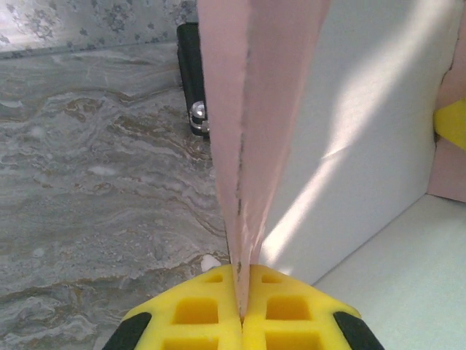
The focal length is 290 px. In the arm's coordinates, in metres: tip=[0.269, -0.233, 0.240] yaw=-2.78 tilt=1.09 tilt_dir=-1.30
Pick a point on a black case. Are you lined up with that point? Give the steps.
Black case: pixel (190, 61)
Going straight down, the gripper lands at: (201, 349)
Offset right in the image ≈ -0.049 m
Offset up in the image ≈ 0.343 m
Image right, in the arm's axes = (cos(yaw), sin(yaw)) = (cos(-2.78), sin(-2.78)) = (-0.935, -0.354)
Image up, in the arm's axes = (-sin(yaw), cos(yaw)) = (0.354, -0.935)
Move = offset right * image right + offset up * image up = -0.049 * (-0.935, -0.354) + 0.343 * (0.354, -0.935) = (0.167, -0.303) m
Goal = tip + move = (0.269, -0.233) + (0.167, -0.303) = (0.436, -0.536) m
Distance to move = sqrt(0.167^2 + (-0.303)^2) = 0.346 m
Lined up (within 0.02 m)? 0.346 >= 0.02, so no
